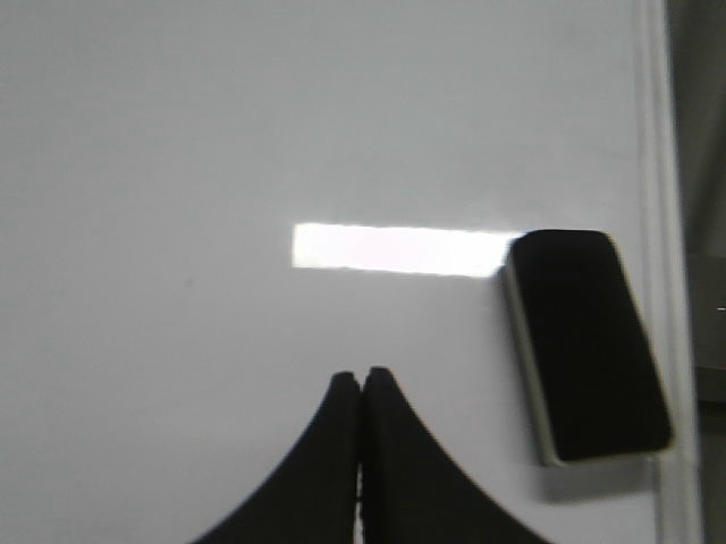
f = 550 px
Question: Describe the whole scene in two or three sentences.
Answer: A smooth, pale surface fills most of the view, with a bright rectangular patch of light on it. A dark, rounded rectangular object with a lighter side is on the right, near a raised edge or frame. Dark, pointed gripper fingers reach up from the bottom, and the picture is a little blurry.

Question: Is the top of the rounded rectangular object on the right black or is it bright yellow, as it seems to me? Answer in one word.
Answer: Black

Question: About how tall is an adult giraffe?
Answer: An adult giraffe is usually about 4.5 to 5.5 metres tall.

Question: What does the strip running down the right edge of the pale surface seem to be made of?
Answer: It seems to be metal or plastic, but the blur makes it hard to be certain.

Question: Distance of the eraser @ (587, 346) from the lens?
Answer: The distance from the camera to the eraser @ (587, 346) is 0.261 metres.

